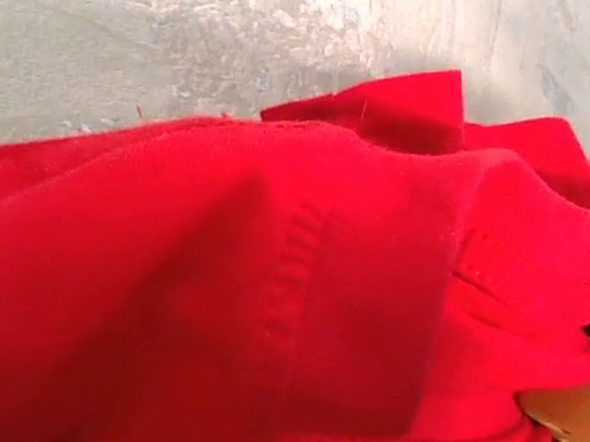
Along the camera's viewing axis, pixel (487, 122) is 24.1 centimeters out.
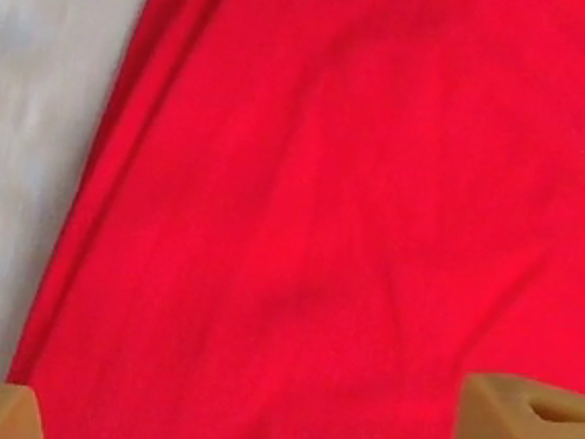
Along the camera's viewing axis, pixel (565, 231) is 21.9 centimeters out.
